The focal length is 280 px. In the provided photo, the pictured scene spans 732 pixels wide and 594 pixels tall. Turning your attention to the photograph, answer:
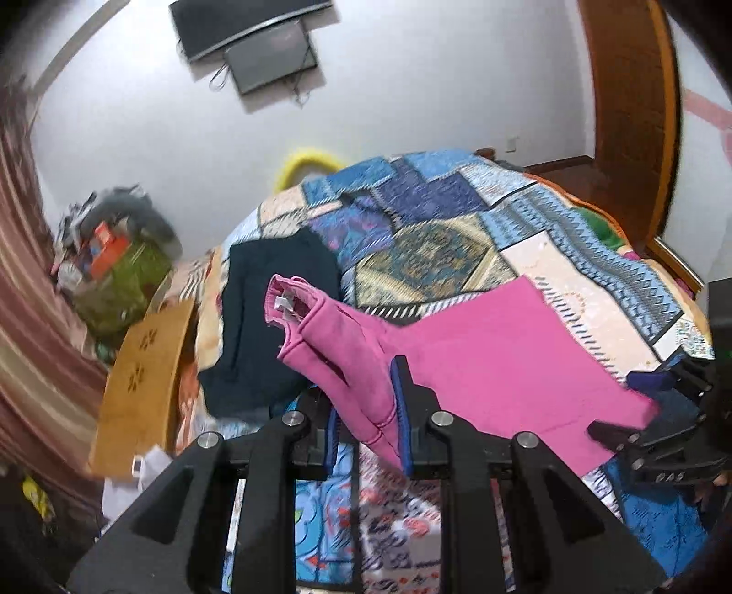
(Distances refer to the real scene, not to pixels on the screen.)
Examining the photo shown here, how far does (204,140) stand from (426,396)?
5.091ft

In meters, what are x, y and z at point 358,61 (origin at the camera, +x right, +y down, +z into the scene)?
(-0.043, -1.140, 1.027)

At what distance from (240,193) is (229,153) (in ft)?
0.753

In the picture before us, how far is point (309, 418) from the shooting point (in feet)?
0.258

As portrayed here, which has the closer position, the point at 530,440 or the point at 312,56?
the point at 530,440

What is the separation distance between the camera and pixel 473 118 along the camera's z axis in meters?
1.319

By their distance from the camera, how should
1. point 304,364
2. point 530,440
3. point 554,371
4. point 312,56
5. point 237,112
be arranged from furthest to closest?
point 237,112 → point 312,56 → point 554,371 → point 304,364 → point 530,440

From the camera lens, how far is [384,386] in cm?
9.1

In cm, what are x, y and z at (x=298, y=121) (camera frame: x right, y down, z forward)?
(-34.3, -85.6, 117.4)

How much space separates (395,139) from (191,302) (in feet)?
4.126

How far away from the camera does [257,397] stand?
0.332 m

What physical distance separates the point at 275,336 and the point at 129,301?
127.4 cm

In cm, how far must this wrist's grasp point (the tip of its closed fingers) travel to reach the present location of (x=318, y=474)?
6.9

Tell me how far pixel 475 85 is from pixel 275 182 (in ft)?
4.132

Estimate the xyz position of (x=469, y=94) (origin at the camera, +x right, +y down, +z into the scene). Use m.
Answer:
(0.579, -1.134, 1.217)

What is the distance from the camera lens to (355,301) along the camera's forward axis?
37.7 centimetres

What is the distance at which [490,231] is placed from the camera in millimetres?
447

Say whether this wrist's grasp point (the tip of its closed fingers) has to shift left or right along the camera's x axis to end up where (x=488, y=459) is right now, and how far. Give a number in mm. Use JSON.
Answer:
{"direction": "right", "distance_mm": 33}

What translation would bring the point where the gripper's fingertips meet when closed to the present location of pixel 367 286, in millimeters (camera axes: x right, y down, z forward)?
(1, -46, 261)

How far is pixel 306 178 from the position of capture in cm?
136.1

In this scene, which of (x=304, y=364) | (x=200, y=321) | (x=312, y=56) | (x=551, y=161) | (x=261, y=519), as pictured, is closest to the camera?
(x=261, y=519)

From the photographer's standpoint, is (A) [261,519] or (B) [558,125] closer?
(A) [261,519]

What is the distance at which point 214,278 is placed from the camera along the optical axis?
2.060 ft

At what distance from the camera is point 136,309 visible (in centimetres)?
109.0

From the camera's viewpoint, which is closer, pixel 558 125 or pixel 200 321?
pixel 200 321

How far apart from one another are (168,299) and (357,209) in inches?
26.81

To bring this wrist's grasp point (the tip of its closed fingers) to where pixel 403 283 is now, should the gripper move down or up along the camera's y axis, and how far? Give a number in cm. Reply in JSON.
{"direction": "up", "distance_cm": 5.0}
